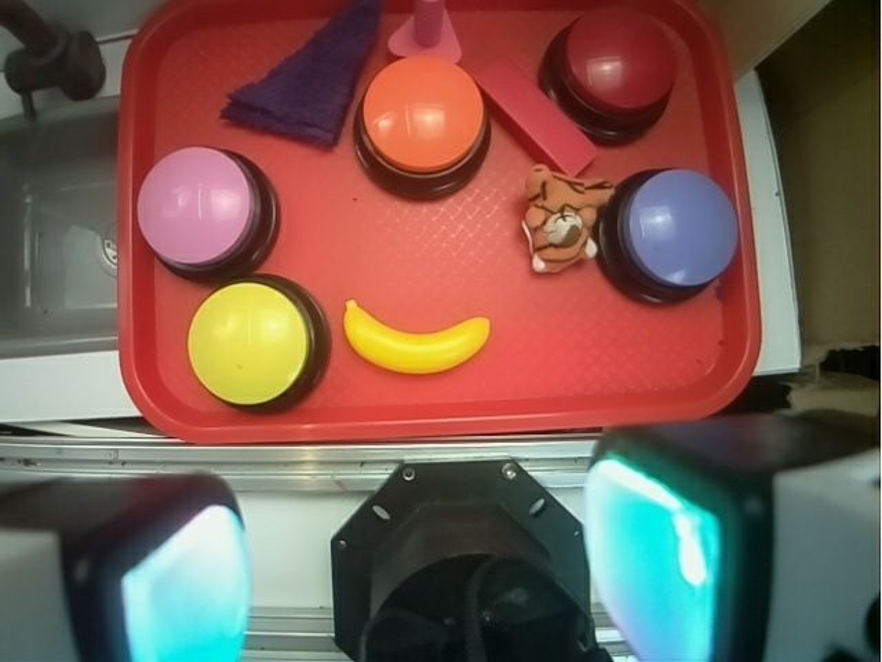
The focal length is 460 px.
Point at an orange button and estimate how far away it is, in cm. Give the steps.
Position in the image: (423, 116)
Edge pixels: (361, 114), (484, 114)
Size in pixels = 484 - 361 = 123 px
Real size ~ 7.1 cm
Depth = focal length * real size / size in pixels = 460 * 7.1 / 123 = 26.6 cm
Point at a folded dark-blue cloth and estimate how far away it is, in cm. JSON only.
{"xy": [306, 80], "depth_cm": 28.3}
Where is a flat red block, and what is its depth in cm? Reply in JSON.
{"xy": [535, 117], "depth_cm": 28.0}
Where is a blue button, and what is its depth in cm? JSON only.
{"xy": [671, 229], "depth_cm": 25.8}
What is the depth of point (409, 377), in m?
0.289
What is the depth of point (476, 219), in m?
0.291
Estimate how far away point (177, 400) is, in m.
0.288
